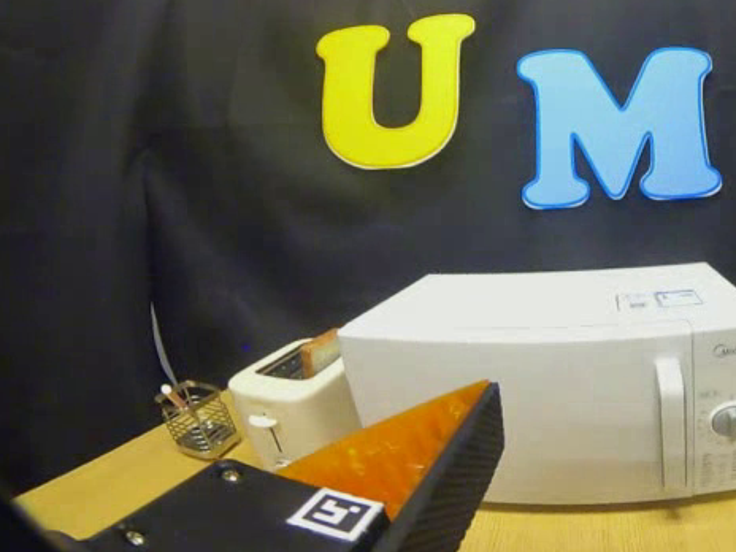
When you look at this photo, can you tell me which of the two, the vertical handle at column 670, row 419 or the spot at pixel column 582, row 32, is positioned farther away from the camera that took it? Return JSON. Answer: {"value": "spot at pixel column 582, row 32"}
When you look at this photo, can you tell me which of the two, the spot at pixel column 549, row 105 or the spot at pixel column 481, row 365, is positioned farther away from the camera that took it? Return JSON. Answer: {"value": "spot at pixel column 549, row 105"}
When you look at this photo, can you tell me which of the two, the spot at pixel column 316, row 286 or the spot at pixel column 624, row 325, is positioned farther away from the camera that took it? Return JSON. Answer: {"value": "spot at pixel column 316, row 286"}
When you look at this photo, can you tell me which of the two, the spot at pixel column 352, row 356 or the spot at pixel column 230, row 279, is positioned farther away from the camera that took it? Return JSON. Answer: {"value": "spot at pixel column 230, row 279"}
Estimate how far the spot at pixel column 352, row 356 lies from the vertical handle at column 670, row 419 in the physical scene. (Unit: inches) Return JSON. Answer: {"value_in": 11.5}
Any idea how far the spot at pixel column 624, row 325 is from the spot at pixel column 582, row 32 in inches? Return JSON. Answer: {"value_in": 25.8}
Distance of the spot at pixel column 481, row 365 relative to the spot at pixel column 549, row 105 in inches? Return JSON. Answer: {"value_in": 22.9}
